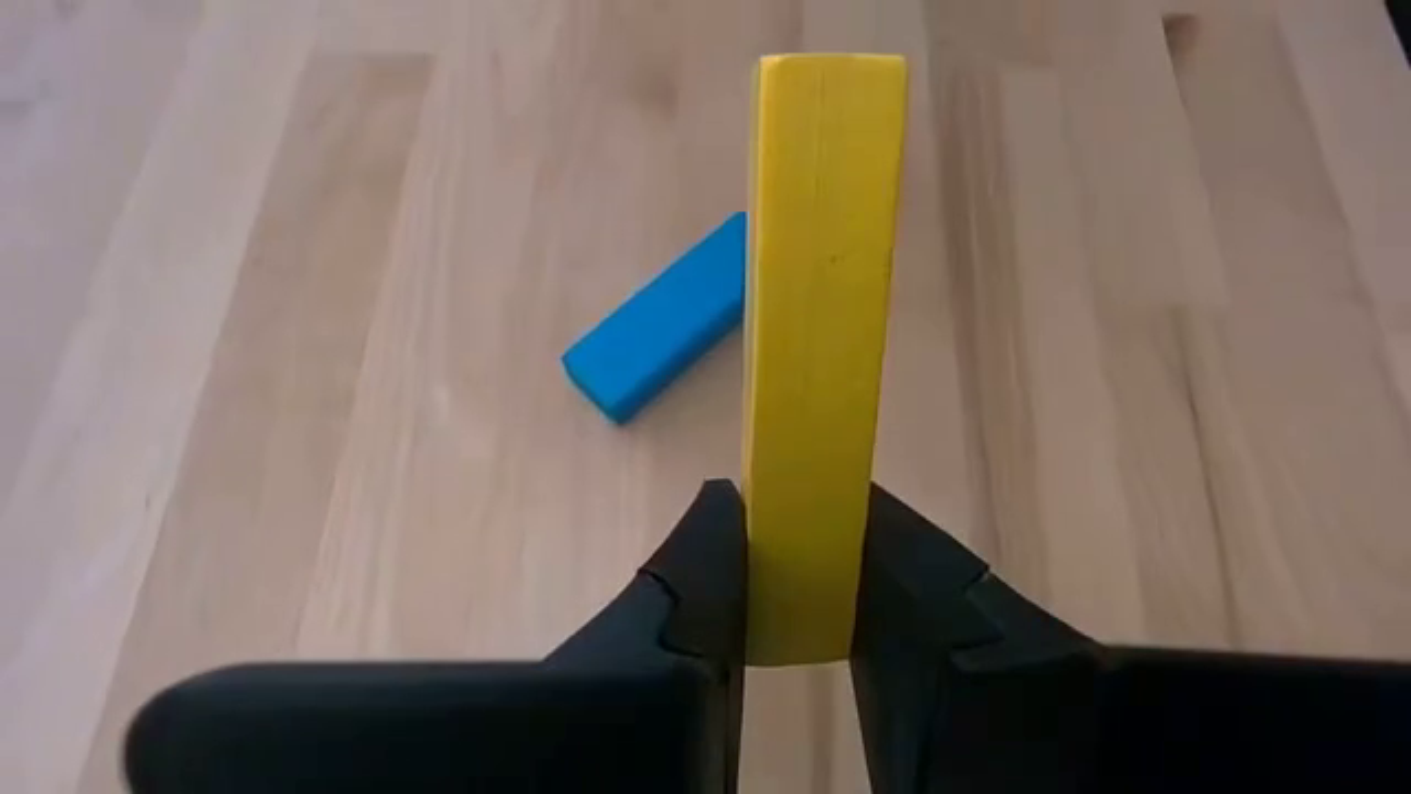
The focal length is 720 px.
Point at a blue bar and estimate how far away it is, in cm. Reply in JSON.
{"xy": [660, 347], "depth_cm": 21.2}
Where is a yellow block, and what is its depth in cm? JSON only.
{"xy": [830, 287], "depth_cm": 7.6}
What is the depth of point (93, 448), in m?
0.213
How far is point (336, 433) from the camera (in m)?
0.216
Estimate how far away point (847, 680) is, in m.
0.193
